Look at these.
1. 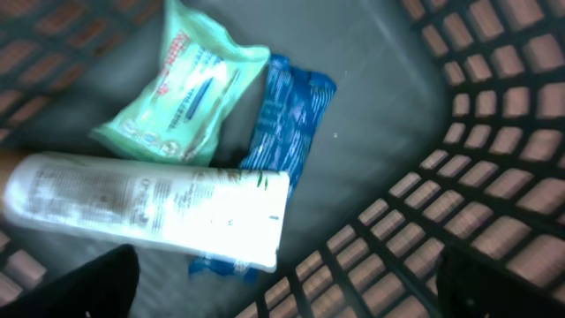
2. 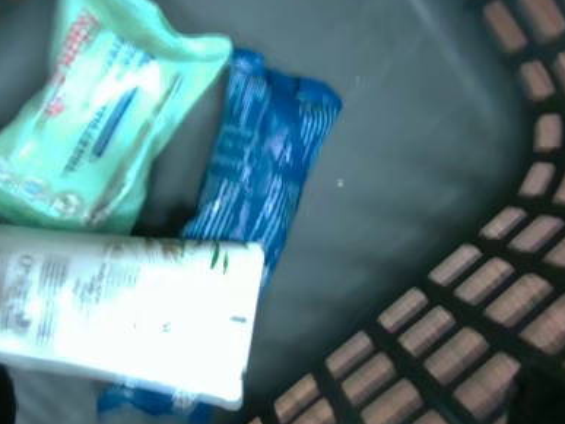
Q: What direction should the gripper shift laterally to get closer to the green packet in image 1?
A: Left
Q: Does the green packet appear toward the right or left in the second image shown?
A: Left
